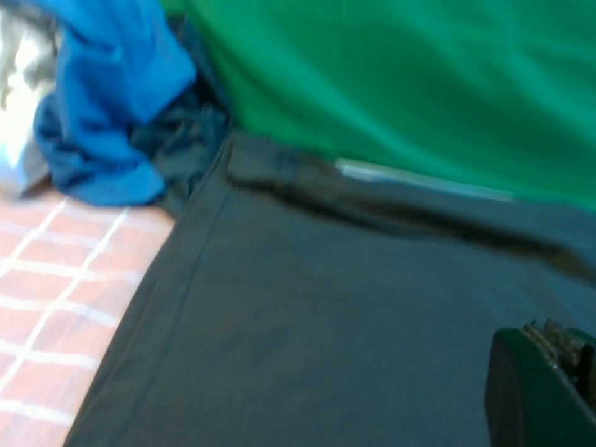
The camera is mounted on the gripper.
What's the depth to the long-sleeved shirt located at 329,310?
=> 412 mm.
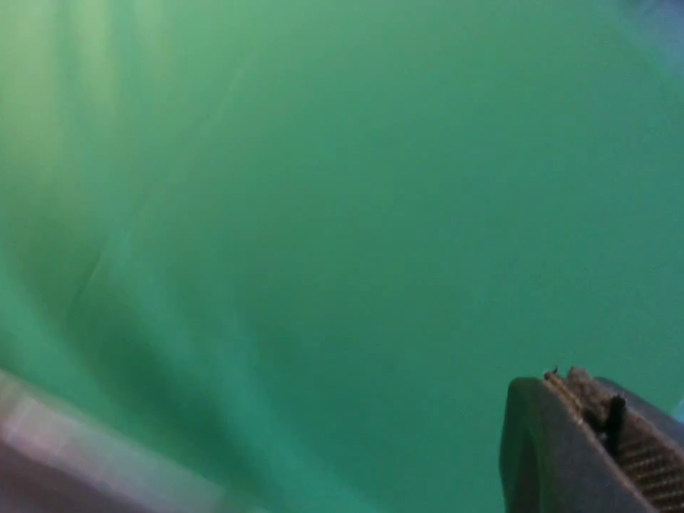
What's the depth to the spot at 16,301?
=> 650 mm.
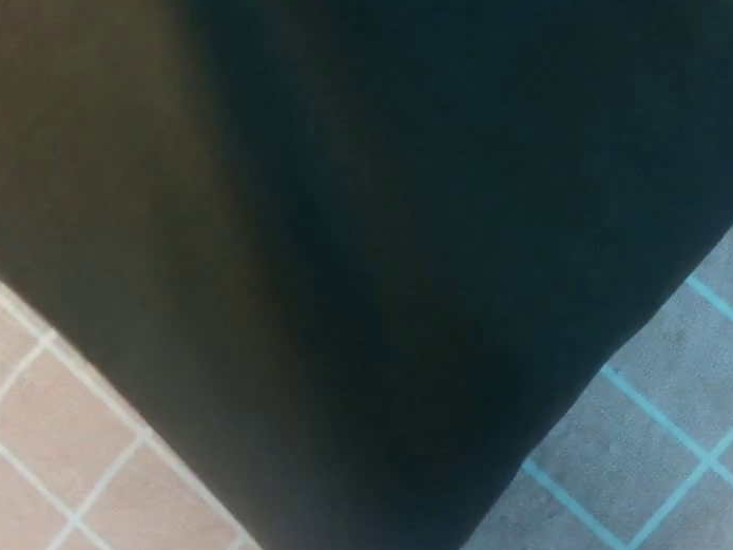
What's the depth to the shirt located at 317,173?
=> 299 mm.
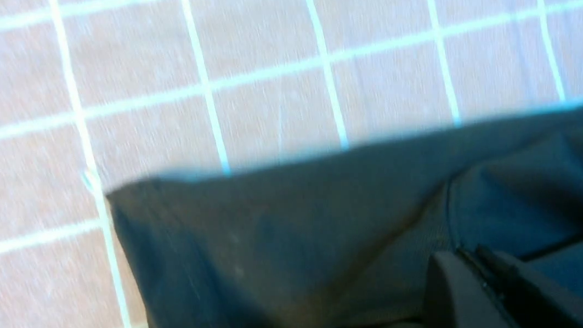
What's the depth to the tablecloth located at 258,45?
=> 190 mm.
